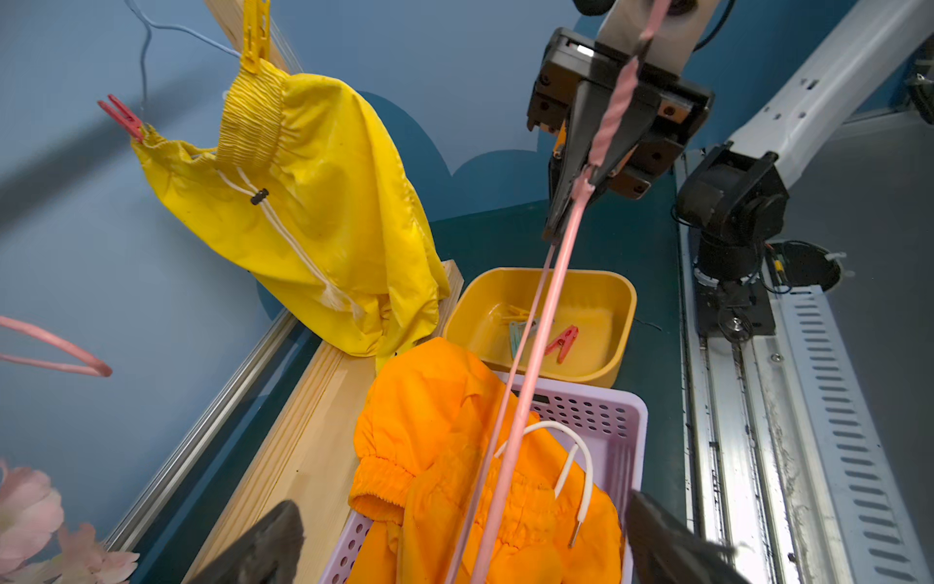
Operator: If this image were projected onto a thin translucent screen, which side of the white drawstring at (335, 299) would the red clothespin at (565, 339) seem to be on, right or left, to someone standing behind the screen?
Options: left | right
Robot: left
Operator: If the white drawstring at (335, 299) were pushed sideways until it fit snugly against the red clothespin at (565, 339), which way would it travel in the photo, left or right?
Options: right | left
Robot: right
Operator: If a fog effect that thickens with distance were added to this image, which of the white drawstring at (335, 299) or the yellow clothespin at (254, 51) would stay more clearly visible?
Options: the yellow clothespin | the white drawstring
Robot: the yellow clothespin
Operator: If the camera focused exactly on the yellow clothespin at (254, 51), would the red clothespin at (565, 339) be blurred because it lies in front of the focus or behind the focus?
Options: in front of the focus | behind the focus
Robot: behind the focus
